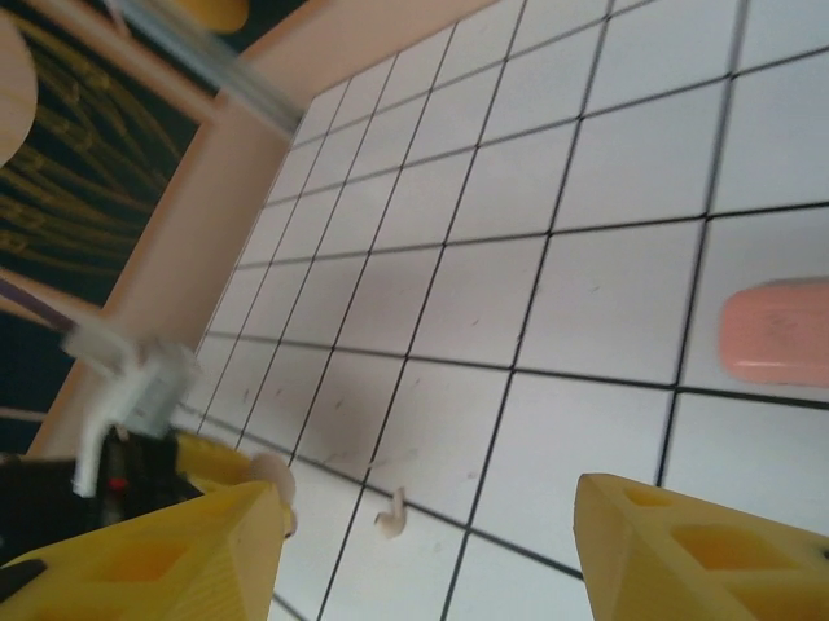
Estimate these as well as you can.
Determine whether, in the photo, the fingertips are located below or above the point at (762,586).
above
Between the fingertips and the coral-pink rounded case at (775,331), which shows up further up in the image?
the coral-pink rounded case at (775,331)
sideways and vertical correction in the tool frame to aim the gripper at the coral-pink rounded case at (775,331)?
15.2 cm to the right and 3.0 cm down
